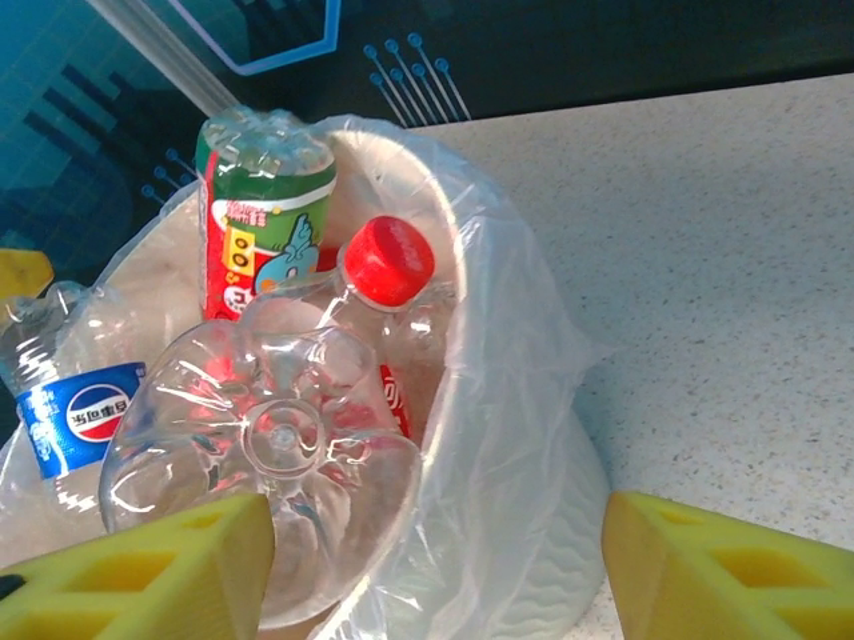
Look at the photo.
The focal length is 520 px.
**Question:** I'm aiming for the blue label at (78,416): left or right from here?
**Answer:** left

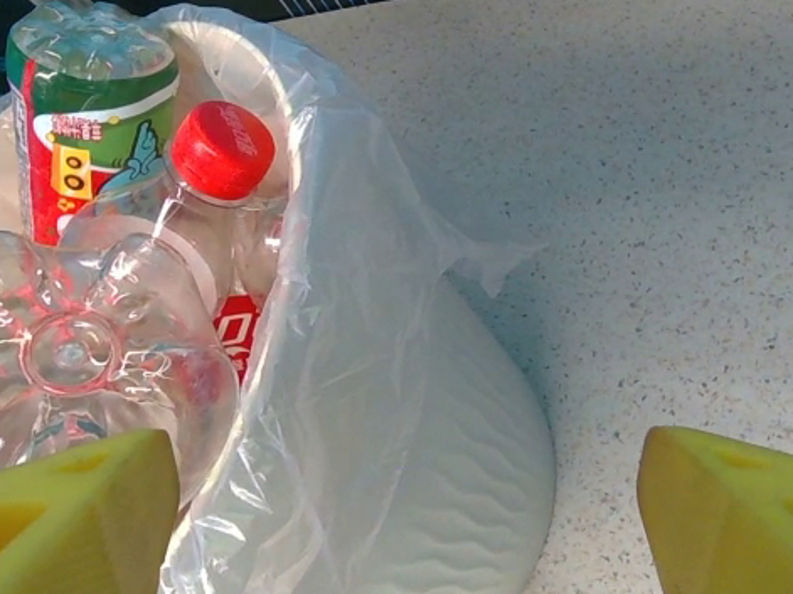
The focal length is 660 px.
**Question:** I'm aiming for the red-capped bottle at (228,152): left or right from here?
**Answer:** left

